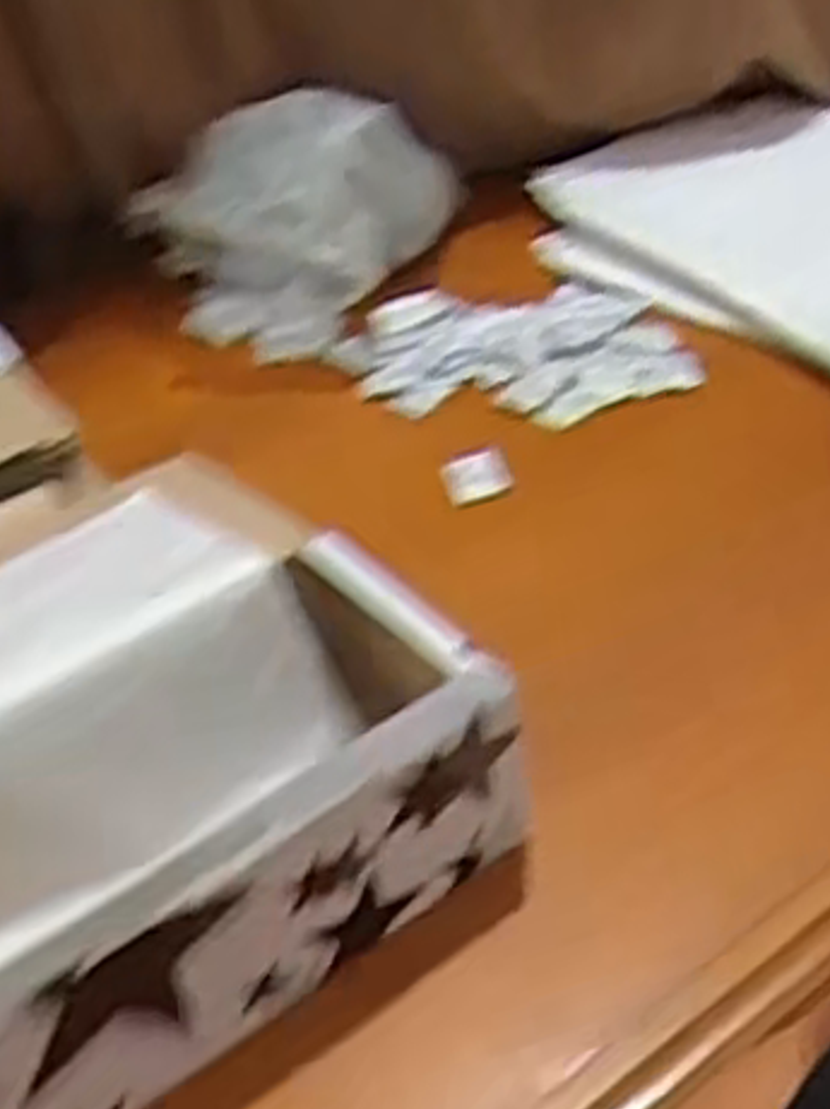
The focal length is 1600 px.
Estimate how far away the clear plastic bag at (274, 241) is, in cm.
107.1
